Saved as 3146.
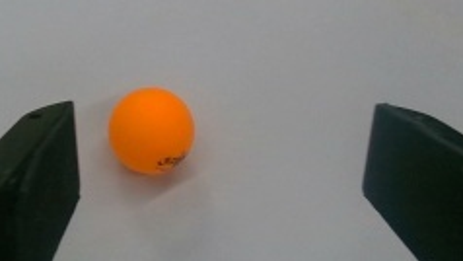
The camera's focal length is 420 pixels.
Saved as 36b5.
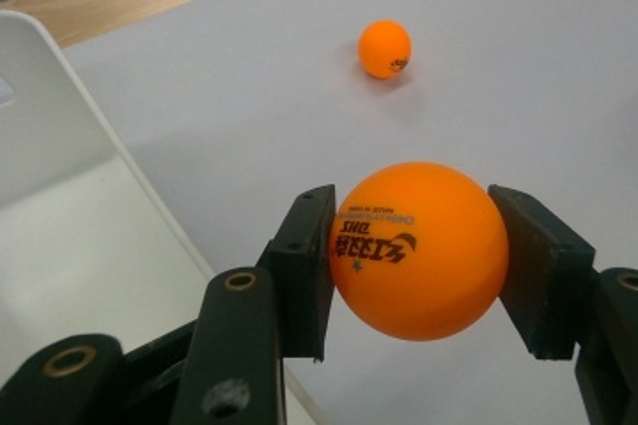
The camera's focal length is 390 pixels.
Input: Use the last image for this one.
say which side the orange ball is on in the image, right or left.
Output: right
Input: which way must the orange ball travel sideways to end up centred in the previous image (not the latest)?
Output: right
